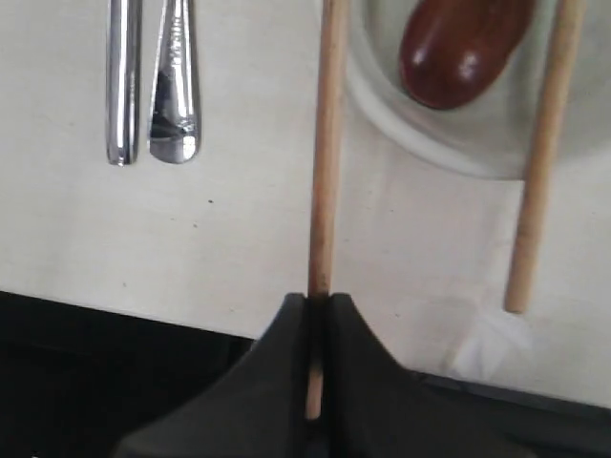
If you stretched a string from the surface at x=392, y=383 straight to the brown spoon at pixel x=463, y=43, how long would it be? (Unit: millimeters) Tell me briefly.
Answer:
About 129 millimeters apart.
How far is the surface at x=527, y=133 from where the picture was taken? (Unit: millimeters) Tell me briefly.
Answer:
About 171 millimeters.
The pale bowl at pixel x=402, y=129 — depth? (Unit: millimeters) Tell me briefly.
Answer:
Estimated at 143 millimeters.
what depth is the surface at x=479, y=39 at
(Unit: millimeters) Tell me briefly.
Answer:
Roughly 164 millimeters from the viewpoint.
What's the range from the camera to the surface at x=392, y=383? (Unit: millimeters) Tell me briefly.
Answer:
Its depth is about 76 millimeters.
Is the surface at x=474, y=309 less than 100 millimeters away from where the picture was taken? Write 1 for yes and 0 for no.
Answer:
0
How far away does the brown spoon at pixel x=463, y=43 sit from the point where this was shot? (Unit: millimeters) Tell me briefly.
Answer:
Somewhere near 164 millimeters.
